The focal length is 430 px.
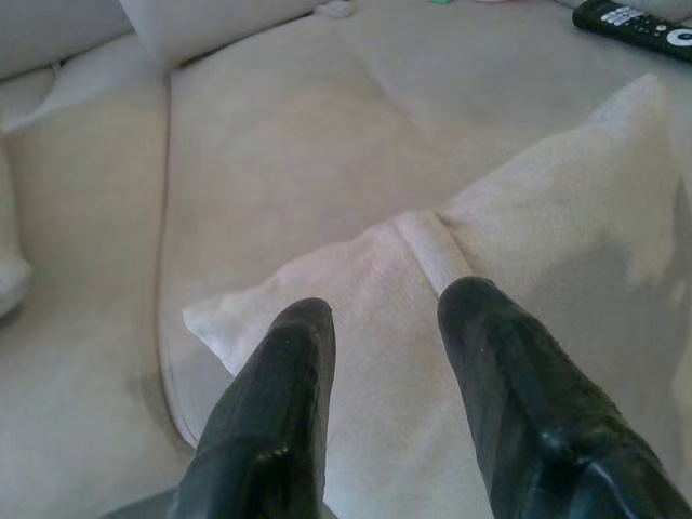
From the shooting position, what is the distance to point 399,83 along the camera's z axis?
48.8cm

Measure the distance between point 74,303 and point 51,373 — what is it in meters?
0.074

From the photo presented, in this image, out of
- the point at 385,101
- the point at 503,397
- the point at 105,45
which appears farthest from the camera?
the point at 105,45

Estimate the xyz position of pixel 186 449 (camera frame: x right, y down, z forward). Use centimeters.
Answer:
(-12.5, 14.4, 34.2)

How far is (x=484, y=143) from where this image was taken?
0.385 meters

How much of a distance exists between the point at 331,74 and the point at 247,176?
191mm

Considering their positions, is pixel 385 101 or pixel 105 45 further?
pixel 105 45

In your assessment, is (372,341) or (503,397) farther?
(372,341)

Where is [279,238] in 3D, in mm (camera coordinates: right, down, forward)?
(-60, -26, 396)

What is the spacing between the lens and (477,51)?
48.3 centimetres

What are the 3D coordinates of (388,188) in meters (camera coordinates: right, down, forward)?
(0.039, -0.069, 0.386)

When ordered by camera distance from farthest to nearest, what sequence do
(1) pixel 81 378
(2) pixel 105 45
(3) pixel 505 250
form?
(2) pixel 105 45
(1) pixel 81 378
(3) pixel 505 250

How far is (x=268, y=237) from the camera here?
402 mm

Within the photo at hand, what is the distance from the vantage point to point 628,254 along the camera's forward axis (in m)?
0.229

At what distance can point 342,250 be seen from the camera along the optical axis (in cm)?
24.7

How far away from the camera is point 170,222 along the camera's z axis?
472 millimetres

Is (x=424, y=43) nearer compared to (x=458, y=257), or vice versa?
(x=458, y=257)

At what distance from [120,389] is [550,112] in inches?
17.33

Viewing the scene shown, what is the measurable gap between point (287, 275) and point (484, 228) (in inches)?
4.61

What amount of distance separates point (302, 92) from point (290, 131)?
3.22 inches

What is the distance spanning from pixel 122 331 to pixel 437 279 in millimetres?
306

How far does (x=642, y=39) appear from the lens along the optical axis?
0.409m

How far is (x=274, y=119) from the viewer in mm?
524
